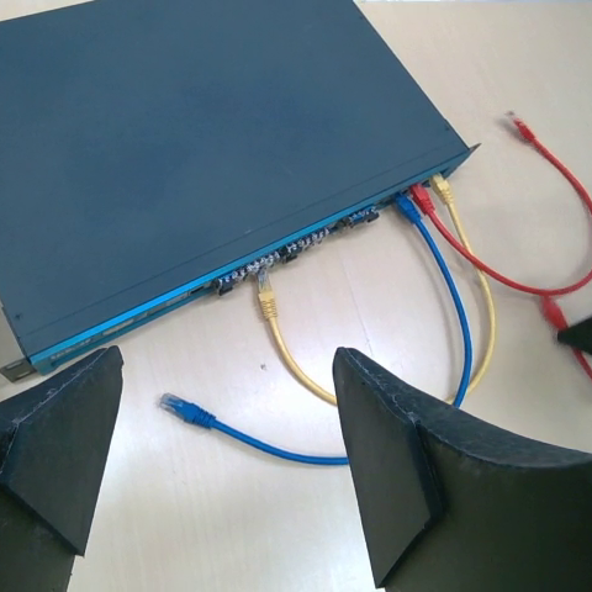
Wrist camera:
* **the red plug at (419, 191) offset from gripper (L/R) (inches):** 6.7 right
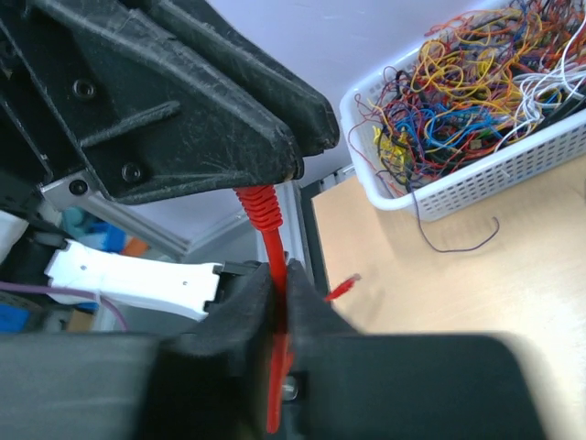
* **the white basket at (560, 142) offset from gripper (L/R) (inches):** 10.7 right
